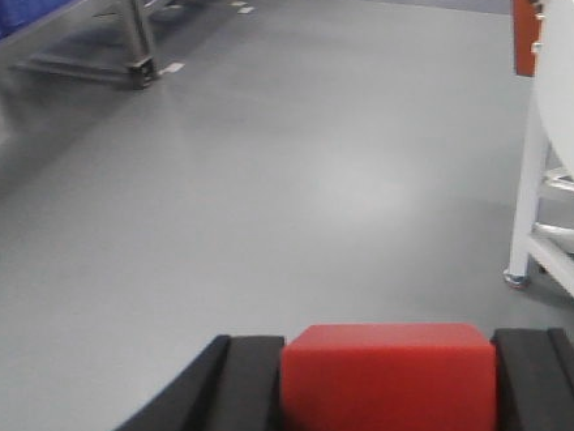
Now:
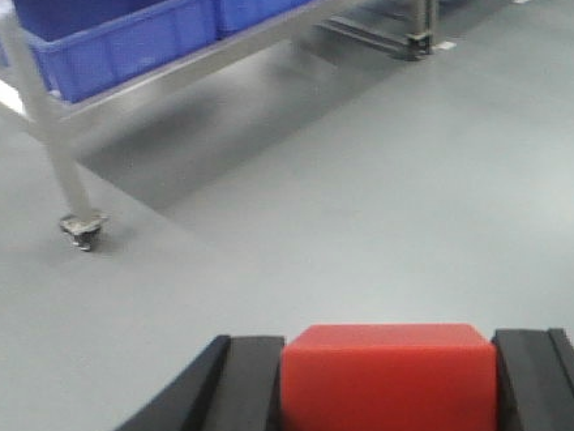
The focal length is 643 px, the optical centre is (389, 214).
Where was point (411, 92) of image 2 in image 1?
[143, 123]
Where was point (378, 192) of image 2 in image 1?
[119, 239]
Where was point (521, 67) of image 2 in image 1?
[255, 77]
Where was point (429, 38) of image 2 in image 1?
[152, 63]
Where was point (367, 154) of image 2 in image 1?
[100, 201]
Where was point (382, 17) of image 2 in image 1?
[96, 47]
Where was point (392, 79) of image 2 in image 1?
[119, 112]
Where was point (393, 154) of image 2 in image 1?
[130, 195]
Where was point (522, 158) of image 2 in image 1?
[268, 170]
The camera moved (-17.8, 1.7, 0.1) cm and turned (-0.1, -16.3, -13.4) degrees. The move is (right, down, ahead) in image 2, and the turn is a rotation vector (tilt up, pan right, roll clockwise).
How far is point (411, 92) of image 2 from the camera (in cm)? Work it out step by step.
In image 1: (143, 123)
Lens distortion: small
Without the rotation = (143, 123) rotated by (0.1, 16.3, 13.4) degrees = (361, 96)
Shift in x = 361 - 411 = -50 px
Pixels from centre = 361 - 389 = -28 px
Depth = (focal length · move right - pixels from centre · move ahead) / shift = (643 · (-17.8) - (-28) · 0.1) / (-50) = (-11445.4 - (-2.8)) / (-50) = -11442.6 / (-50) = 228.9 cm
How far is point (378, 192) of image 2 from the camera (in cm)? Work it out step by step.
In image 1: (119, 239)
Lens distortion: small
Without the rotation = (119, 239) rotated by (0.1, 16.3, 13.4) degrees = (316, 198)
Shift in x = 316 - 378 = -62 px
Pixels from centre = 316 - 389 = -73 px
Depth = (focal length · move right - pixels from centre · move ahead) / shift = (643 · (-17.8) - (-73) · 0.1) / (-62) = (-11445.4 - (-7.3)) / (-62) = -11438.1 / (-62) = 184.5 cm
